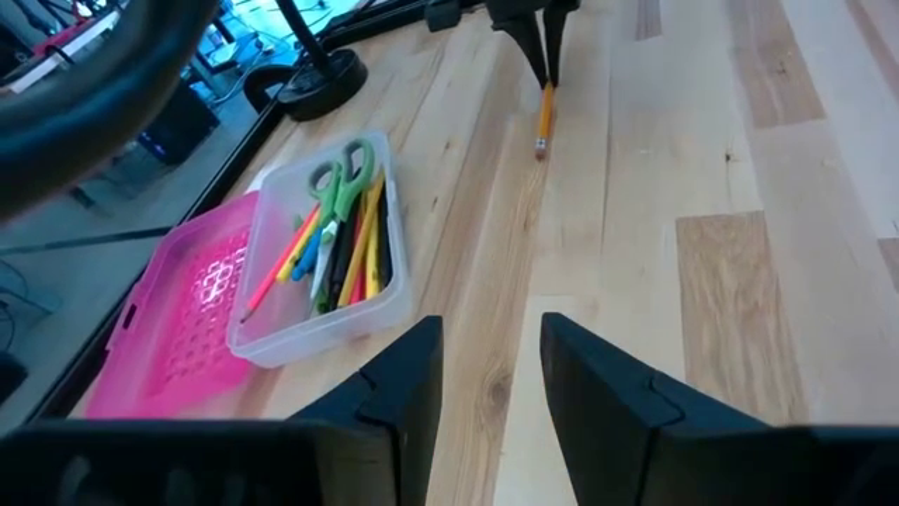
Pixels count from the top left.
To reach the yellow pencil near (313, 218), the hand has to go left.
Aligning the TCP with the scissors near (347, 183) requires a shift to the left.
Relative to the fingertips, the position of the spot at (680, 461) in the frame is lower.
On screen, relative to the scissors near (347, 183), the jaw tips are lower.
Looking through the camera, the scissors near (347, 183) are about 0.389 m away.
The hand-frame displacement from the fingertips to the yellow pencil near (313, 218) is 0.131 m to the left, 0.047 m down and 0.284 m forward.
